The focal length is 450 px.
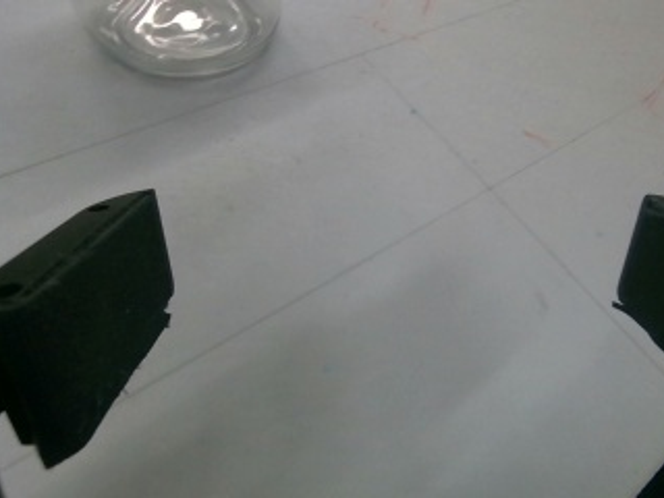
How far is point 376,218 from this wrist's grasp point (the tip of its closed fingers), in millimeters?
61

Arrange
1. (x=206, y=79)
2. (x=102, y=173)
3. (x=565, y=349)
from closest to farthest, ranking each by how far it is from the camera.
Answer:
(x=565, y=349), (x=102, y=173), (x=206, y=79)

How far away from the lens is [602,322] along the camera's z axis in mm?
154

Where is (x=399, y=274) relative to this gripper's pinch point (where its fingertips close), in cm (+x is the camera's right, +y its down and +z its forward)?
(1.1, 1.4, 5.0)

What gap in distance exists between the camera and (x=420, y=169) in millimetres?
182

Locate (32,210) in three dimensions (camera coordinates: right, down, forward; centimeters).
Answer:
(-10.0, -1.3, 15.8)

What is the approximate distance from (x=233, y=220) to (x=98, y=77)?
9.1cm

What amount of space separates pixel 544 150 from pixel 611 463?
127mm

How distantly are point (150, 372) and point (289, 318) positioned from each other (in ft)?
0.14

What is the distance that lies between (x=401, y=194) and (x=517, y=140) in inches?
2.59

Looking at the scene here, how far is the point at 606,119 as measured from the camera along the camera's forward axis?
20.9 centimetres

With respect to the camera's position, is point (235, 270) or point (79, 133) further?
point (79, 133)

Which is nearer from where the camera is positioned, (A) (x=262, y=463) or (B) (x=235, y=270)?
(A) (x=262, y=463)

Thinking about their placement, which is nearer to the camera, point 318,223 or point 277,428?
point 277,428

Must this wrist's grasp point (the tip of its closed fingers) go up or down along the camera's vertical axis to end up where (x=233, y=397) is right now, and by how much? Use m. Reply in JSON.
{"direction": "down", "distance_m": 0.048}

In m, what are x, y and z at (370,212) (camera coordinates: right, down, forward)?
(0.015, -0.014, 0.169)

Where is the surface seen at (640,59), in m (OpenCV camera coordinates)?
(0.172, -0.106, 0.236)

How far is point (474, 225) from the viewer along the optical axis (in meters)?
0.17

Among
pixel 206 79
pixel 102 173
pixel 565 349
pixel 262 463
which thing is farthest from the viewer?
pixel 206 79

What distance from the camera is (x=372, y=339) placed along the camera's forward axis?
0.475 feet

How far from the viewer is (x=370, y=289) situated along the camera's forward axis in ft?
0.50

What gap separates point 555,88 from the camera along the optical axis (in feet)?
0.71

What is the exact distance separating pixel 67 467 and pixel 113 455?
0.43 inches

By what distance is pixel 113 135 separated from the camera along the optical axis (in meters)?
0.18

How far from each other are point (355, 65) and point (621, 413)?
178mm

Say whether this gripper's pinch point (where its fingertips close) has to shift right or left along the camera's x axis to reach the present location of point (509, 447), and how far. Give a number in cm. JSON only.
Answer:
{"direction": "right", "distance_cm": 4.0}

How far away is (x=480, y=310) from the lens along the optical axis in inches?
6.02
